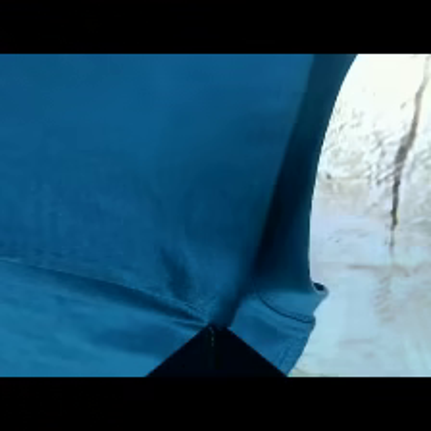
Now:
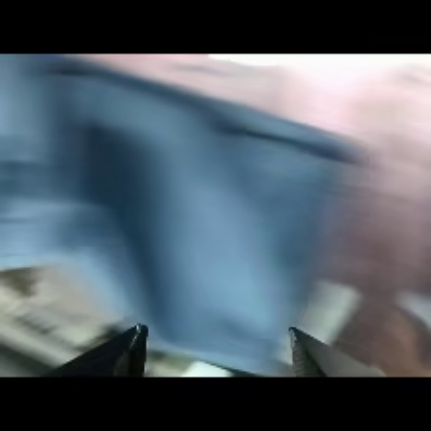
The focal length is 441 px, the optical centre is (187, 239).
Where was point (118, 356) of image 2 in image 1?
on the gripper
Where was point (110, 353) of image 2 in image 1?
on the gripper
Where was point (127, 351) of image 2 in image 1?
on the gripper
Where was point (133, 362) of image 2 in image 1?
on the gripper
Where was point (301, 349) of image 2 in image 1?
on the gripper
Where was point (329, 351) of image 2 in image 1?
on the gripper
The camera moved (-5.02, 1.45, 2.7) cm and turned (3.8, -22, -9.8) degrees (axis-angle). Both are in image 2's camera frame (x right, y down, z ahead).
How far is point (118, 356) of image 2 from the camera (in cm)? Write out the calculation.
Match in image 1: it moves with the camera, so can't triangulate
Estimated depth ≈ 15.7 cm
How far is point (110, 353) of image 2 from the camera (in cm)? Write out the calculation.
Match in image 1: it moves with the camera, so can't triangulate
Estimated depth ≈ 15.6 cm
